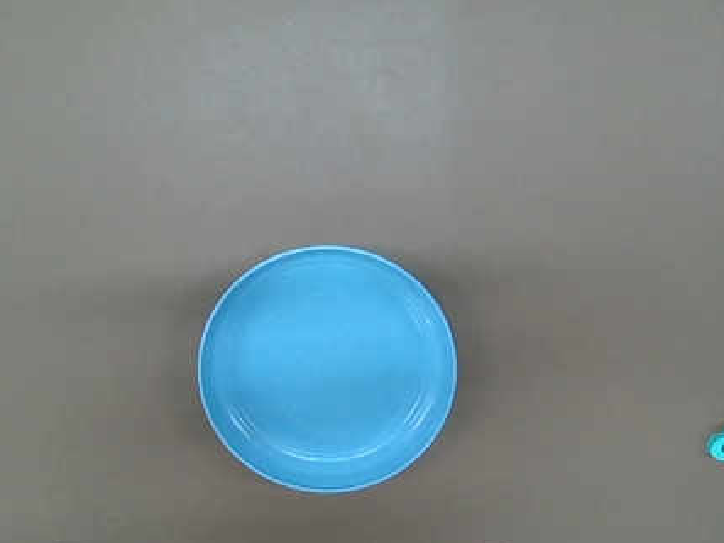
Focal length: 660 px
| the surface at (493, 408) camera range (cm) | 53 |
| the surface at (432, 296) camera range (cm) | 52 |
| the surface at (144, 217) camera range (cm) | 49 |
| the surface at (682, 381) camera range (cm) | 54 |
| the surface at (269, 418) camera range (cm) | 52 |
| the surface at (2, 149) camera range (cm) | 48 |
